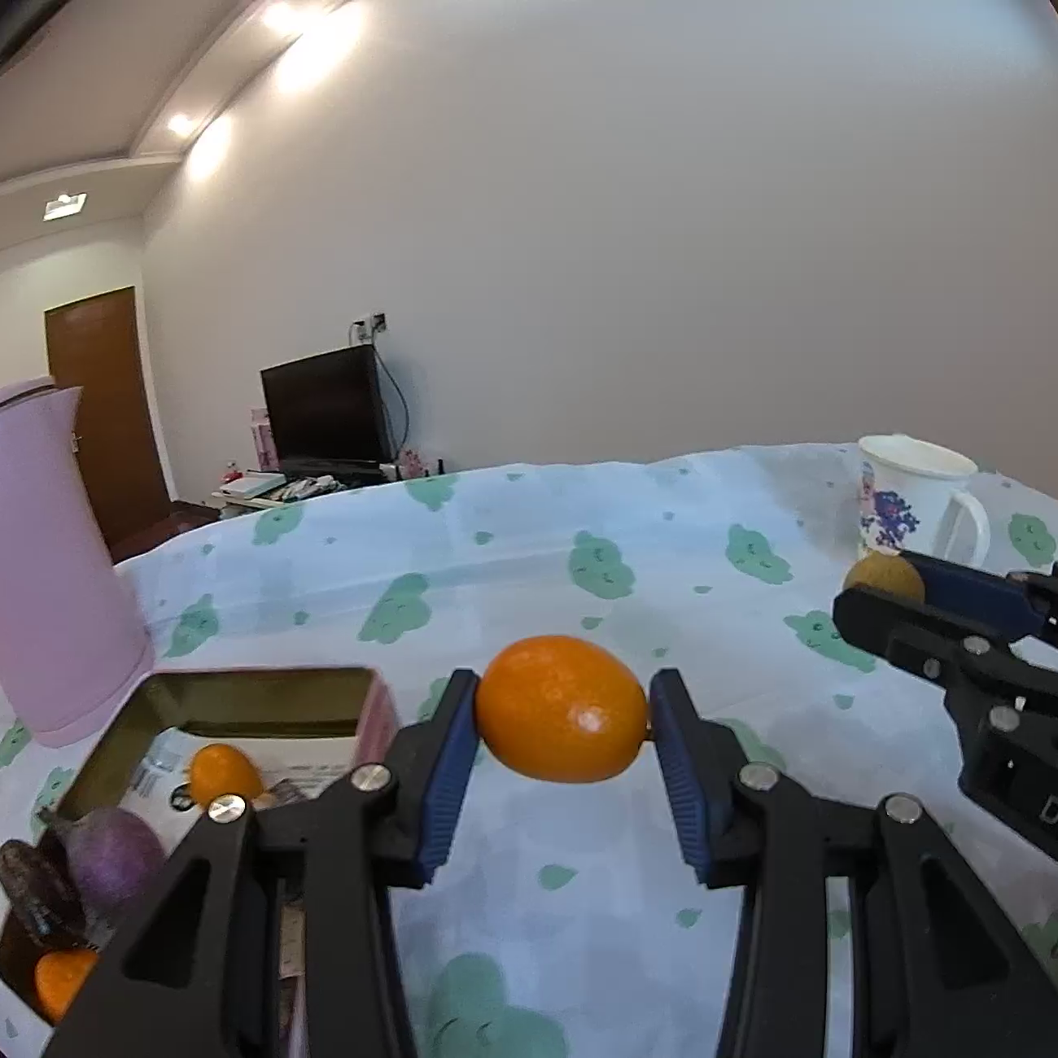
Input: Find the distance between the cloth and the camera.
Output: 13.3 centimeters.
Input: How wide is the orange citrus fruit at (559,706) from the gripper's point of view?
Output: 3.8 centimeters.
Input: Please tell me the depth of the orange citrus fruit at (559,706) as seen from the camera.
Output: 9.9 centimeters.
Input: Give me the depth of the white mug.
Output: 27.7 centimeters.
